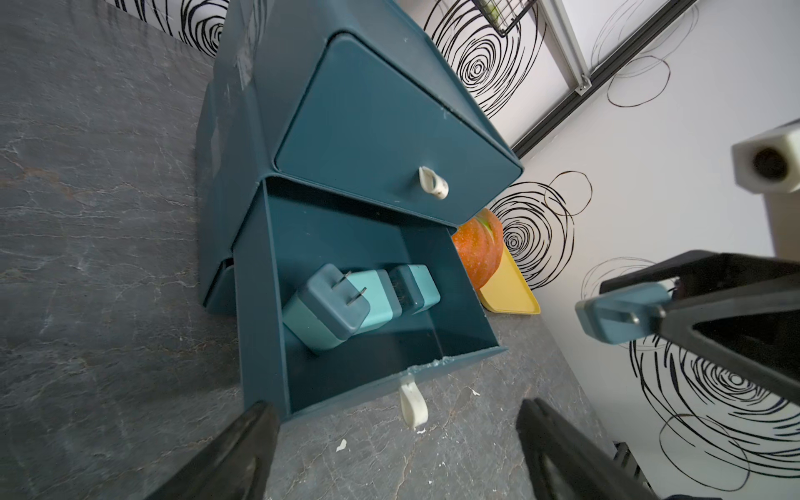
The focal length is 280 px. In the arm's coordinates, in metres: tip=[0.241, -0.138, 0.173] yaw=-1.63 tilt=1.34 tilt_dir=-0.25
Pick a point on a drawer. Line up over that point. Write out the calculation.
Drawer: at (306, 226)
Spot straight below the gripper: (236, 485)
Offset right in the picture ≈ -0.030 m, ignoring height (the point only appears right of the landing spot because of the viewpoint)
Offset up in the picture ≈ 0.153 m
Picture right, in the arm's axes = (cos(yaw), sin(yaw)) = (cos(-1.63), sin(-1.63)) = (-0.059, -0.998)
Picture up, in the arm's axes = (-sin(yaw), cos(yaw)) = (0.998, -0.059)
Move = offset right × picture right + offset up × picture up = -0.030 × (-0.059, -0.998) + 0.153 × (0.998, -0.059) = (0.154, 0.021) m
Target = tip + move = (0.241, -0.138) + (0.154, 0.021) = (0.395, -0.117) m
Distance to move = √(0.154² + 0.021²) = 0.155 m
Lined up before moving (within 0.02 m)? 0.155 ≥ 0.02, so no
